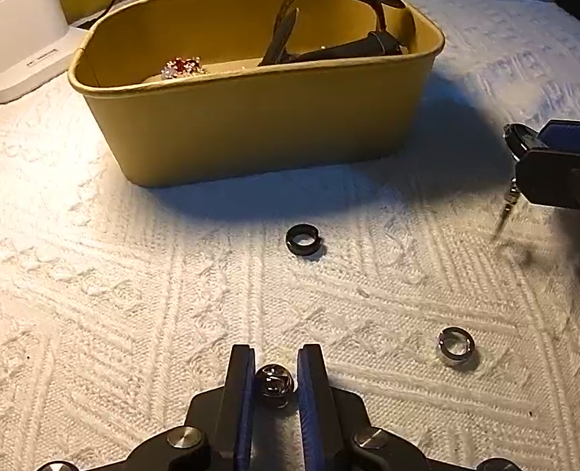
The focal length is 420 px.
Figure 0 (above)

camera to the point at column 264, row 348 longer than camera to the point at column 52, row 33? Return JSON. {"result": false}
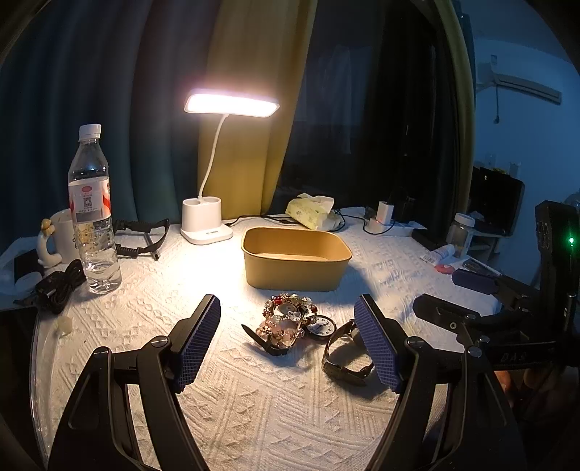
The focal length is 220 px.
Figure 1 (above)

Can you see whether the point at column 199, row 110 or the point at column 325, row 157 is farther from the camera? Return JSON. {"result": "point at column 325, row 157"}
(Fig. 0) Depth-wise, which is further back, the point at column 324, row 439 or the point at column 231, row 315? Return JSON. {"result": "point at column 231, row 315"}
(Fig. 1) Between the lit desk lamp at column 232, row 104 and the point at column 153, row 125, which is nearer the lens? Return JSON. {"result": "lit desk lamp at column 232, row 104"}
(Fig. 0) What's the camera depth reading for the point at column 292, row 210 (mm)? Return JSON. {"result_mm": 172}
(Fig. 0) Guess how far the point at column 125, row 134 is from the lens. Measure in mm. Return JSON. {"result_mm": 156}
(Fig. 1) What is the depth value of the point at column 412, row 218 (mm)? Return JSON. {"result_mm": 658}
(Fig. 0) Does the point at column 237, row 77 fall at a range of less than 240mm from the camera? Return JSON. {"result": true}
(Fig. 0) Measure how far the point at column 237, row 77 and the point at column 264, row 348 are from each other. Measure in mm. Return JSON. {"result_mm": 92}
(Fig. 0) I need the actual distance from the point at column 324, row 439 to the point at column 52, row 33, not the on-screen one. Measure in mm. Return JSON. {"result_mm": 358}
